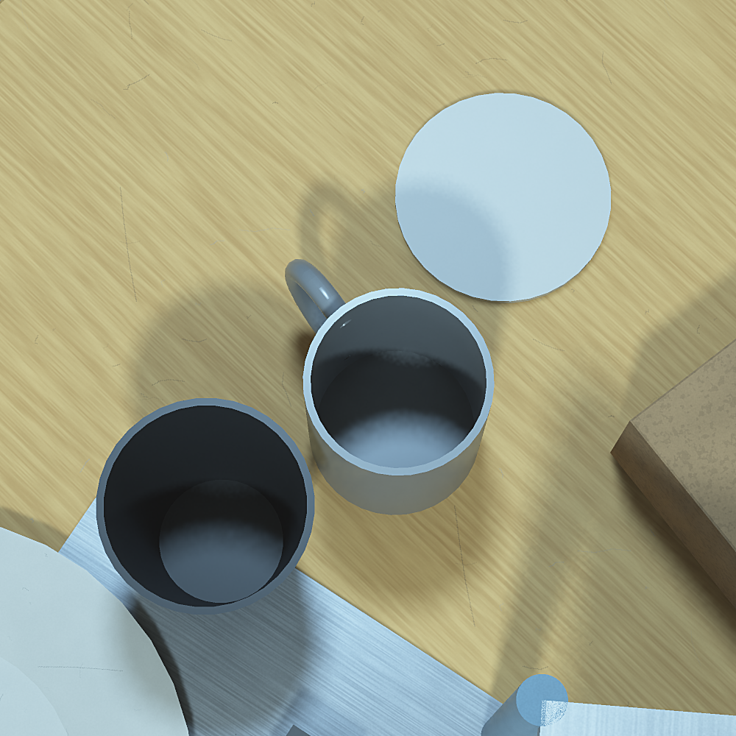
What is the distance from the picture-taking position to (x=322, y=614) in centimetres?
100.8

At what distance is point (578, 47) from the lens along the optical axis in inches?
41.87

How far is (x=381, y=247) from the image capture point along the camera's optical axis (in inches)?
41.11

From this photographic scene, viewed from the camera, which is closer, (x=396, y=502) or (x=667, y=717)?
(x=667, y=717)

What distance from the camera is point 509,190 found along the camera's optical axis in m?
1.045

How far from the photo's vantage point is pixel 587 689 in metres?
1.004

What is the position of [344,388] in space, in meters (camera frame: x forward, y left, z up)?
(1.027, 0.011, -0.009)

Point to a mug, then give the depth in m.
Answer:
(391, 392), 1.026 m

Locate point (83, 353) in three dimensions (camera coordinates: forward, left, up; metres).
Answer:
(1.034, 0.126, 0.006)

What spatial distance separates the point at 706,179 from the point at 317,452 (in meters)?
0.223

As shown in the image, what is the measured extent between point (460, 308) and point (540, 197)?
62 millimetres

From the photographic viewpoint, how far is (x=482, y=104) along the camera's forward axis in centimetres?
105.4

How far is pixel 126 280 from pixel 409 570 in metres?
0.181

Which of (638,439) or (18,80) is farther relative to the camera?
(18,80)

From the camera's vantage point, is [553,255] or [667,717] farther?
[553,255]

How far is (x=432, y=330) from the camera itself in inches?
38.36

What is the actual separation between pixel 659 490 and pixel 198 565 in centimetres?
20.0

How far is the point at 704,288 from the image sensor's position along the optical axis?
1.041 m
